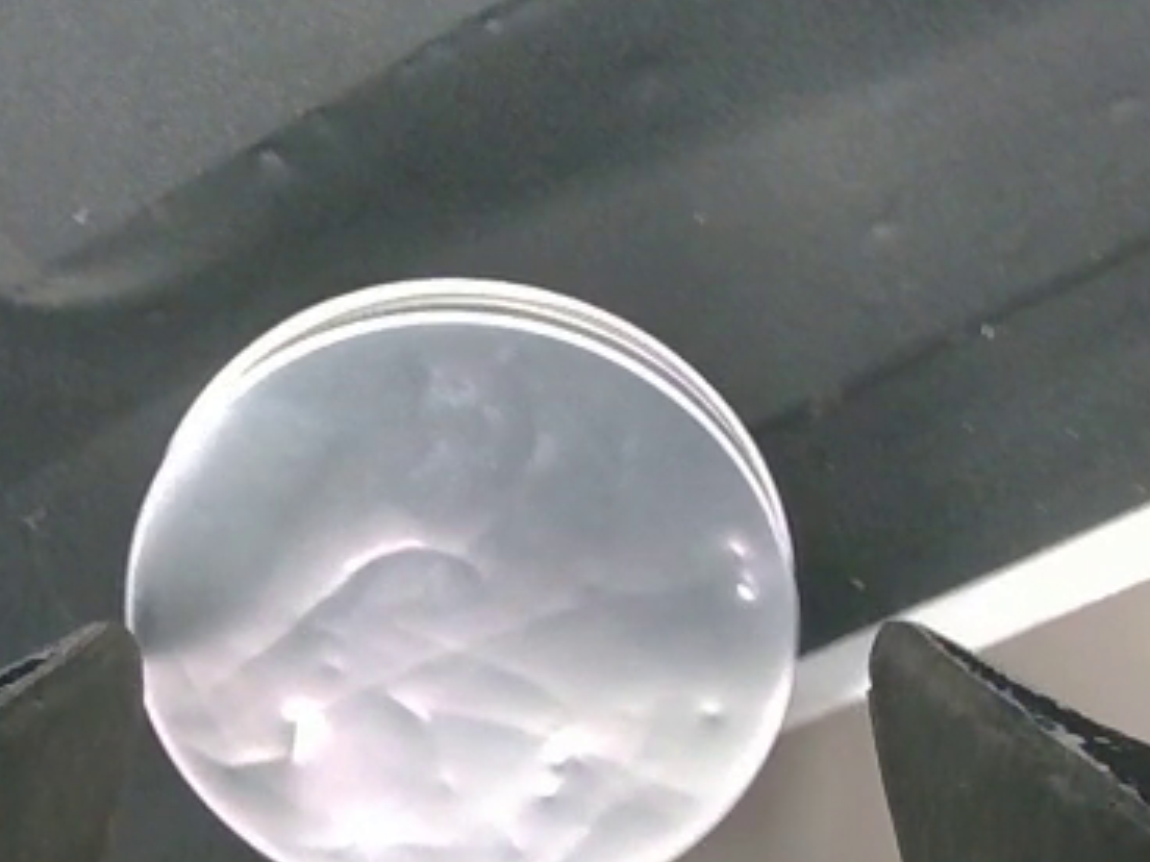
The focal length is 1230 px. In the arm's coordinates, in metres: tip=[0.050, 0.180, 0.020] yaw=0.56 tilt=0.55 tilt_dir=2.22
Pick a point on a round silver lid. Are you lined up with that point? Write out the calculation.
Round silver lid: at (464, 569)
Going straight down, the gripper lands at: (500, 660)
Error right in the image ≈ -0.003 m
Error up in the image ≈ 0.018 m
Image right, in the arm's axes = (cos(yaw), sin(yaw)) = (cos(0.56), sin(0.56)) = (0.847, 0.531)
Image up, in the arm's axes = (-sin(yaw), cos(yaw)) = (-0.531, 0.847)
Move = error right * image right + error up * image up = -0.003 * (0.847, 0.531) + 0.018 * (-0.531, 0.847) = (-0.012, 0.014) m
Goal = tip + move = (0.050, 0.180) + (-0.012, 0.014) = (0.038, 0.194) m
Length of the move = sqrt((-0.012)^2 + 0.014^2) = 0.018 m
Lined up (within 0.02 m)? 0.018 < 0.02, so yes
